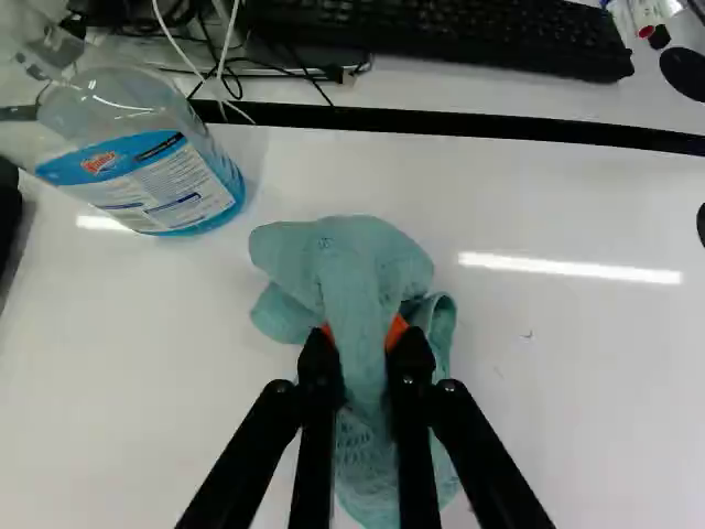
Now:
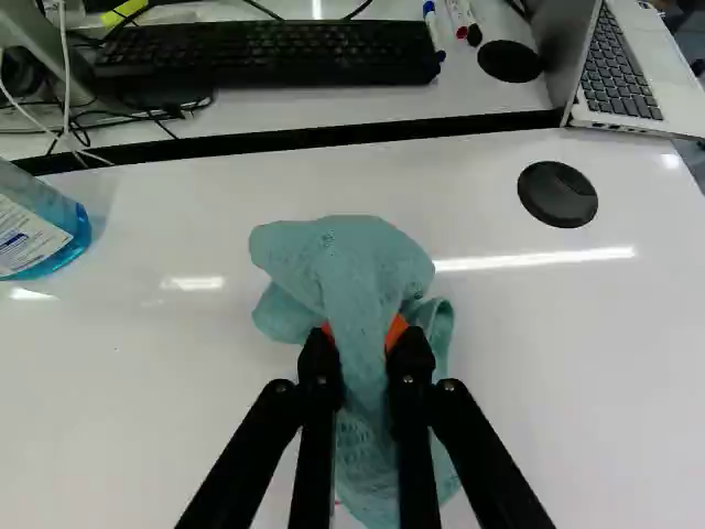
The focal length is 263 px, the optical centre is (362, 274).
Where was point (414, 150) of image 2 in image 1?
[590, 157]
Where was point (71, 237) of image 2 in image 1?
[233, 202]
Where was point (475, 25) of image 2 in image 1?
[662, 26]
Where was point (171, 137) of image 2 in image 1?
[326, 102]
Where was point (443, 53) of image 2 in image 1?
[630, 51]
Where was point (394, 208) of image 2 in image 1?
[566, 221]
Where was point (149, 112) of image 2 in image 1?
[305, 70]
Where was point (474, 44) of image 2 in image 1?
[656, 47]
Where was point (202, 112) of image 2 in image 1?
[359, 78]
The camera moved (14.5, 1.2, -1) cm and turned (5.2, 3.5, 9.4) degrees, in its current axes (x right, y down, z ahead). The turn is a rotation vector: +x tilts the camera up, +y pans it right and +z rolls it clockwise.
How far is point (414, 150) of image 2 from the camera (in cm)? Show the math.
In image 1: (590, 157)
Lens distortion: small
With the camera's turn undone = (590, 157) rotated by (-5.2, -3.5, -9.4) degrees = (537, 158)
Shift in x = 537 - 414 = 123 px
Pixels from centre = 537 - 362 = 175 px
Depth = (focal length * move right - pixels from centre * move ahead) / shift = (263 * 14.5 - 175 * (-1)) / 123 = (3813.5 - (-175)) / 123 = 3988.5 / 123 = 32.4 cm
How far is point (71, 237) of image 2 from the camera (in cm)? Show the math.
In image 1: (233, 202)
Lens distortion: too large to triangulate
Depth by eye: about 25.4 cm
